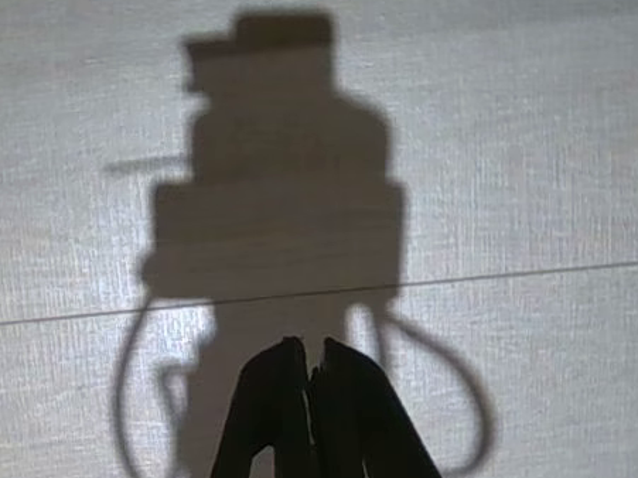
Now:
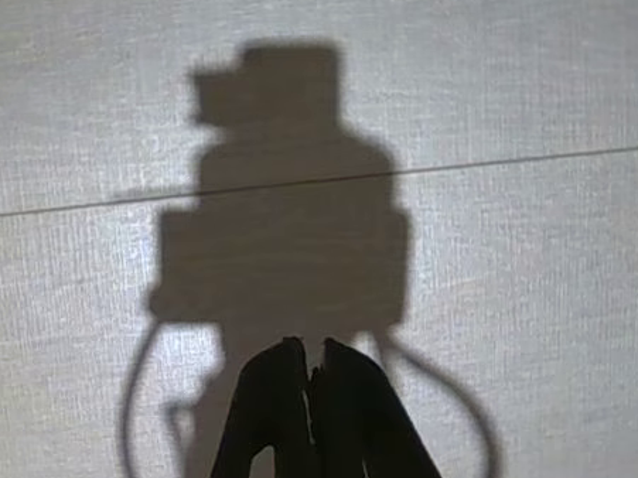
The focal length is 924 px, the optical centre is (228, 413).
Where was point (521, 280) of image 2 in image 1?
[509, 388]
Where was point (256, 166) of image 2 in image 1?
[253, 278]
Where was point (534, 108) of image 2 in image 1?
[522, 225]
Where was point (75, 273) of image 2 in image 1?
[76, 379]
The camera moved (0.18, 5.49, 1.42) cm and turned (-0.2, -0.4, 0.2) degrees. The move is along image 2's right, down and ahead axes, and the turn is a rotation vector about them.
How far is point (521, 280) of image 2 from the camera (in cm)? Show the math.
Match in image 1: (509, 388)
Lens distortion: small
With the camera's turn undone = (509, 388) rotated by (0.2, 0.4, -0.2) degrees = (516, 384)
Parallax in y = 384 - 280 = 104 px
Pixels from centre = 384 - 413 = -29 px
Depth = (focal length * move down - pixels from centre * move ahead) / parallax = (924 * 5.49 - (-29) * 1.42) / 104 = (5072.76 - (-41.18)) / 104 = 5113.94 / 104 = 49.2 cm
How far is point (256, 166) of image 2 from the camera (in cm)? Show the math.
Match in image 1: (253, 278)
Lens distortion: small
With the camera's turn undone = (253, 278) rotated by (0.2, 0.4, -0.2) degrees = (259, 275)
Parallax in y = 275 - 166 = 109 px
Pixels from centre = 275 - 413 = -138 px
Depth = (focal length * move down - pixels from centre * move ahead) / parallax = (924 * 5.49 - (-138) * 1.42) / 109 = (5072.76 - (-195.96)) / 109 = 5268.72 / 109 = 48.3 cm
